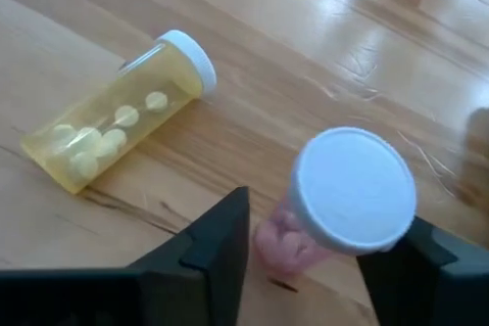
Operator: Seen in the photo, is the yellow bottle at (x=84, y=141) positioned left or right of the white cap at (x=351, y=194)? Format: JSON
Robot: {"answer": "left"}
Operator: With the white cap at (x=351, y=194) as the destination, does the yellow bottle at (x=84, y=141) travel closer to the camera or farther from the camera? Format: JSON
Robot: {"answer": "closer"}
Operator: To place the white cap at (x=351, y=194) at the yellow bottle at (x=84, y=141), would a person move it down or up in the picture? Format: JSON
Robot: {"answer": "up"}
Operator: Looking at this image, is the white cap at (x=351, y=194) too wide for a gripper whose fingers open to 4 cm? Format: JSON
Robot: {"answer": false}
